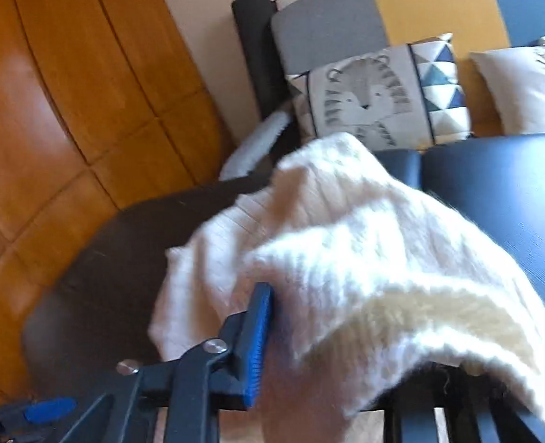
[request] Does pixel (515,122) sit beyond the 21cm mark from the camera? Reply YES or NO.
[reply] YES
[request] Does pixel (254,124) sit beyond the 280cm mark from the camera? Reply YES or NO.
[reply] NO
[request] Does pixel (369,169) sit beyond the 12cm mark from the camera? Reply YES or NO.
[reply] YES
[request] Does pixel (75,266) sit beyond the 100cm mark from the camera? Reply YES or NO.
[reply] NO
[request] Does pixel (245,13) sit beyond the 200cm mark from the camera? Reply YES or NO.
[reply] NO
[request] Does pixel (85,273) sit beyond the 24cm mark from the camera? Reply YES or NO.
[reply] YES
